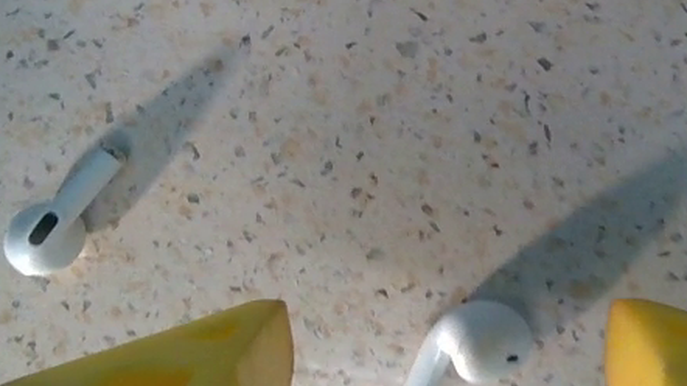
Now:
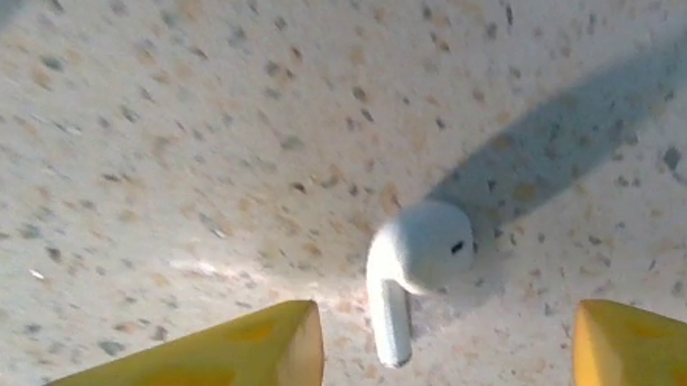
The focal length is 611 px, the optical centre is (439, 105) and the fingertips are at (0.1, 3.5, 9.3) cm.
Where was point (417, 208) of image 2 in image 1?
[482, 307]
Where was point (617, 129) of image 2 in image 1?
[660, 228]
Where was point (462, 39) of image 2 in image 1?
[509, 157]
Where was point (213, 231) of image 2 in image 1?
[315, 333]
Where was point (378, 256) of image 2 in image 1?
[434, 337]
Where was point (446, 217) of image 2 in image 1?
[510, 315]
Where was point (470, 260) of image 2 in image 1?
[537, 357]
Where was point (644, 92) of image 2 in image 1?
[680, 191]
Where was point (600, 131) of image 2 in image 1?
[644, 230]
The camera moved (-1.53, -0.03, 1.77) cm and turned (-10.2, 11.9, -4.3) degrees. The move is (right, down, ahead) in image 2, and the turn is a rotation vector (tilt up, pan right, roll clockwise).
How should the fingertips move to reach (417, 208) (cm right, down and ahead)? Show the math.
In image 1: (482, 307)
Lens distortion: small
Without the rotation = (482, 307) rotated by (10.2, -11.9, 4.3) degrees = (344, 191)
Parallax in x = 344 - 417 = -73 px
Pixels from centre = 344 - 439 = -95 px
Depth = (focal length * move right - pixels from centre * move ahead) / parallax = (611 * (-1.53) - (-95) * 1.77) / (-73) = (-934.83 - (-168.15)) / (-73) = -766.68 / (-73) = 10.5 cm
Right of the camera = (x - centre x) * depth / focal length = (417 - 439) * 10.5 / 611 = -0.4 cm
Down from the camera = (y - centre y) * depth / focal length = (208 - 105) * 10.5 / 611 = 1.8 cm
From the fingertips = (right, down, depth) - fingertips = (-0.4, 1.8, 10.5) - (0.1, 3.5, 9.3) = (-0.5, -1.7, 1.2) cm
Between the fingers? no
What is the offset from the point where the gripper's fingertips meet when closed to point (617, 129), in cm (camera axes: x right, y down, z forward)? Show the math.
In image 1: (660, 228)
Lens distortion: small
Without the rotation = (660, 228) rotated by (10.2, -11.9, 4.3) degrees = (516, 125)
Parallax in x = 516 - 617 = -101 px
Pixels from centre = 516 - 439 = 77 px
Depth = (focal length * move right - pixels from centre * move ahead) / parallax = (611 * (-1.53) - 77 * 1.77) / (-101) = (-934.83 - 136.29) / (-101) = -1071.12 / (-101) = 10.6 cm
Right of the camera = (x - centre x) * depth / focal length = (617 - 439) * 10.6 / 611 = 3.1 cm
Down from the camera = (y - centre y) * depth / focal length = (129 - 105) * 10.6 / 611 = 0.4 cm
From the fingertips = (right, down, depth) - fingertips = (3.1, 0.4, 10.6) - (0.1, 3.5, 9.3) = (3.0, -3.1, 1.3) cm
Between the fingers? no
